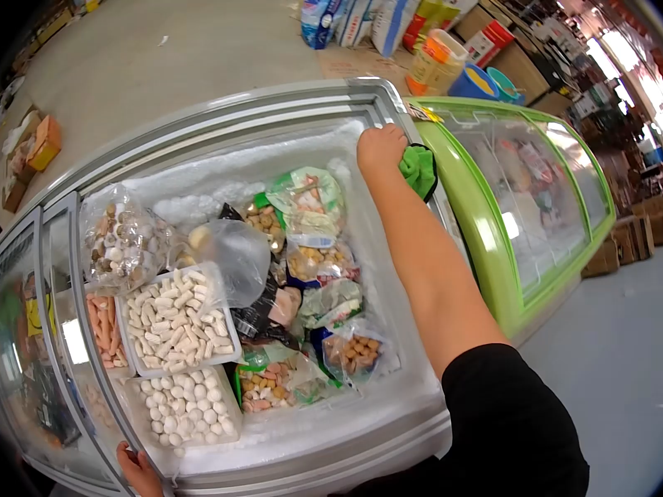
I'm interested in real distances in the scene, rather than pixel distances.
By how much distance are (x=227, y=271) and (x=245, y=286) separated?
50mm

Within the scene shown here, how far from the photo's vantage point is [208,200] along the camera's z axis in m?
0.561

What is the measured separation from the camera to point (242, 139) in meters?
0.450

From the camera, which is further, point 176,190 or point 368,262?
point 368,262

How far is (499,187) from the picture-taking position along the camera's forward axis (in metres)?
0.764

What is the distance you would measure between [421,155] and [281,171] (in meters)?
0.344

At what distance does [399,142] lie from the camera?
412 millimetres

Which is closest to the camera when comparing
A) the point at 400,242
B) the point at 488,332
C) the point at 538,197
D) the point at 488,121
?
the point at 488,332

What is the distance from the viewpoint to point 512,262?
0.396m

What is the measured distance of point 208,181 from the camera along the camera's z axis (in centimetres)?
50.1

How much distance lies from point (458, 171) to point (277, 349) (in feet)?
1.934

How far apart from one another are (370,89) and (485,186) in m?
0.315

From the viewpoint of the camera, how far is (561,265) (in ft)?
1.586

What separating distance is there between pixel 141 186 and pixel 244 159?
232 mm

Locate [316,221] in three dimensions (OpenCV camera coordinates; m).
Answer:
(-0.040, -0.072, 0.672)

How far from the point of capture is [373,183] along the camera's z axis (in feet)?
1.247

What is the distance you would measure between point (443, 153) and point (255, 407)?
0.752 metres

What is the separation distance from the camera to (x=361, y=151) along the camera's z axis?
0.409 meters

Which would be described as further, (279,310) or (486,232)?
(279,310)

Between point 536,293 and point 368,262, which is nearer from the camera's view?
point 536,293

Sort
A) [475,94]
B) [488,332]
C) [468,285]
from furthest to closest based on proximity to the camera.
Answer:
[475,94] > [468,285] > [488,332]

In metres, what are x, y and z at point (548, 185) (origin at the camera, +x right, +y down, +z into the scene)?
(0.913, -0.276, 0.758)

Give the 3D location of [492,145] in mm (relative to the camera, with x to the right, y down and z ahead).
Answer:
(542, -358, 686)
